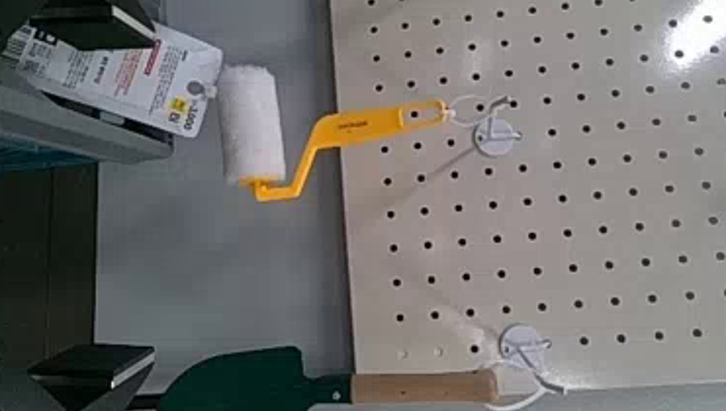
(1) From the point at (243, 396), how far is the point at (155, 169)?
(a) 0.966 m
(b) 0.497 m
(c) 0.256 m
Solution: c
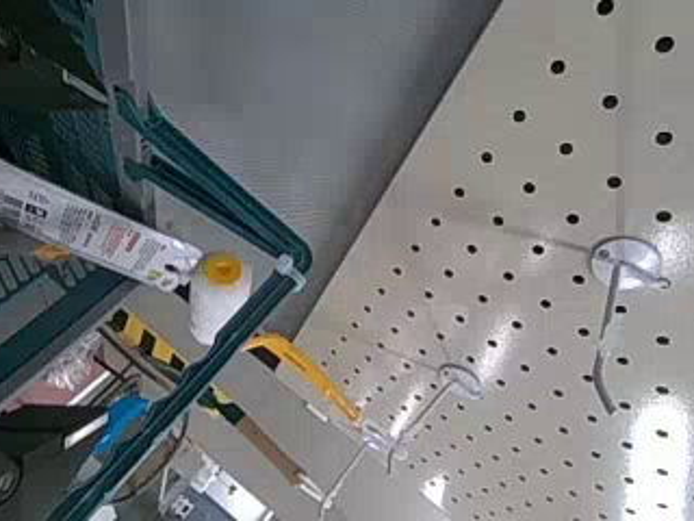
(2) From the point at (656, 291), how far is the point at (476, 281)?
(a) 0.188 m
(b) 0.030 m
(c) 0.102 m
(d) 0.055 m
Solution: c
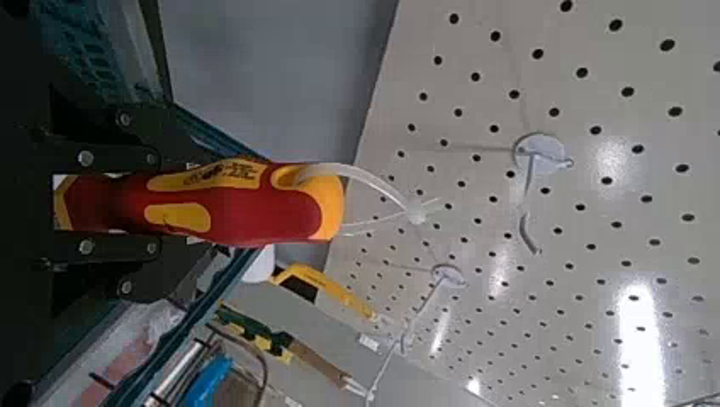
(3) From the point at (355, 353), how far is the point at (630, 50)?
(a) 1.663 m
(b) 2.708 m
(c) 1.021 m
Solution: a
